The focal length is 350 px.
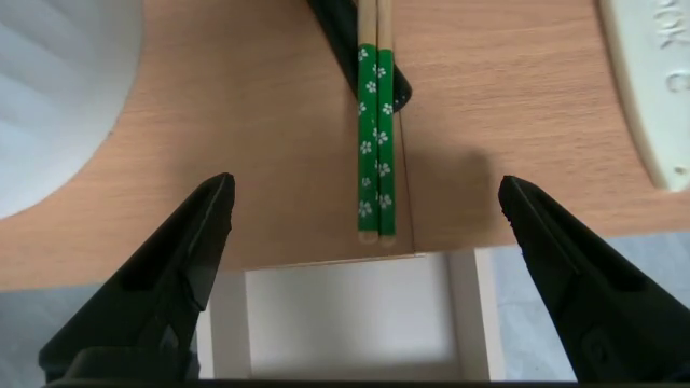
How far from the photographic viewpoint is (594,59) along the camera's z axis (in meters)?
0.16

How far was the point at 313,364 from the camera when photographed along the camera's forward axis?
553 mm

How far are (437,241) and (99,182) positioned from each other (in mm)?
154

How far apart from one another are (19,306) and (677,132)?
1340mm

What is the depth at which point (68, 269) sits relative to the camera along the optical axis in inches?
6.14

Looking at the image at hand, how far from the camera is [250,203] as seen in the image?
157mm

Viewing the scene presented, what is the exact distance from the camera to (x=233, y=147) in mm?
160

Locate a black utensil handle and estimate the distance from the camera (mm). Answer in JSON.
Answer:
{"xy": [343, 37], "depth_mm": 151}

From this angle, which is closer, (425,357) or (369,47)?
(369,47)

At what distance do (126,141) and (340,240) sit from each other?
107 mm

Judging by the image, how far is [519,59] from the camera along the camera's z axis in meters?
0.16

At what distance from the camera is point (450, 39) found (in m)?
0.16

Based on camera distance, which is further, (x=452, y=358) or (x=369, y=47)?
(x=452, y=358)

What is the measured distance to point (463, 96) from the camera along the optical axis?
0.527 feet

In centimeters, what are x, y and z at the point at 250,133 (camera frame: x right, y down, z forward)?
(-4.2, -2.7, 16.0)

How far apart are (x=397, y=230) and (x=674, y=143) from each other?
12.6 cm

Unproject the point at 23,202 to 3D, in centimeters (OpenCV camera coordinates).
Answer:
(-11.4, 0.3, 12.5)
